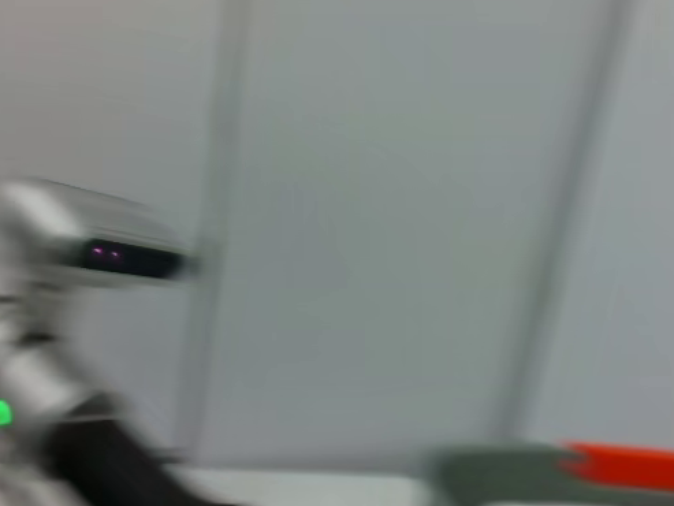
Q: What's the range from the camera to the surface at (73, 80)?
A: Approx. 59.8 cm.
Q: Compare the depth of the surface at (47, 25) and the surface at (640, 54); which is closer to the camera?
A: The surface at (47, 25).
Q: How far is the surface at (409, 285) from where the picture was taken?
A: Approx. 73.5 cm.
Q: How long would a straight line from the surface at (409, 285) to the surface at (47, 25) be?
A: Approx. 35.4 cm.
Q: How much distance separates the camera from the surface at (656, 442)?
A: Approx. 67.4 cm.
